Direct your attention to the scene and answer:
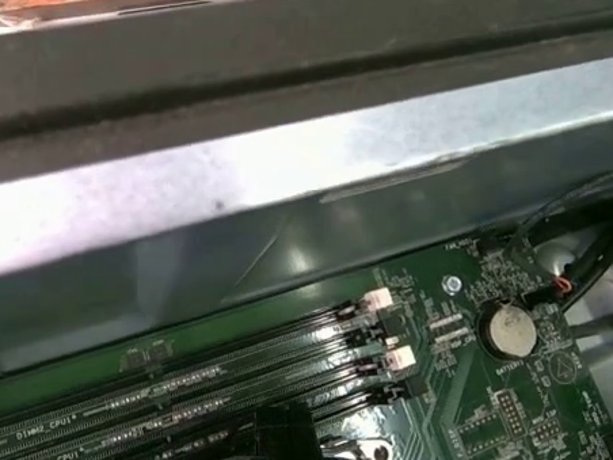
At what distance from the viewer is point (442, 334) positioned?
21.0cm

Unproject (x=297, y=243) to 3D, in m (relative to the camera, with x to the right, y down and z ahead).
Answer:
(-0.002, 0.003, 0.127)

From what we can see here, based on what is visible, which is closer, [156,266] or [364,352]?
[156,266]

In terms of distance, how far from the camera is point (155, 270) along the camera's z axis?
0.108 meters

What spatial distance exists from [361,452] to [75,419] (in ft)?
0.312

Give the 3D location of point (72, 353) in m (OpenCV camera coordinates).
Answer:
(-0.076, 0.040, 0.168)

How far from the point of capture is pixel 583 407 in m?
0.219

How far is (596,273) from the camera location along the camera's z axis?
24.8cm

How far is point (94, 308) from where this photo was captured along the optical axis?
5.06 inches

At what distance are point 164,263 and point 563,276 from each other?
0.657ft

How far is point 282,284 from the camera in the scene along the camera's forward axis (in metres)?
0.191

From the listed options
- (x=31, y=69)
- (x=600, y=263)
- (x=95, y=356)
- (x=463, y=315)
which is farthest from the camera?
(x=600, y=263)

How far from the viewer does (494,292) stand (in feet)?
0.731

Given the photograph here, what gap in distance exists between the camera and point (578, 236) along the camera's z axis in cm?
26.2

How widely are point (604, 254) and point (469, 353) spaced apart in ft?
0.292

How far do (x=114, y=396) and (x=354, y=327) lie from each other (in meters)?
0.084

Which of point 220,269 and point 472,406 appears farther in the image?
point 472,406

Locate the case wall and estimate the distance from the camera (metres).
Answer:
(231,198), 0.042 metres
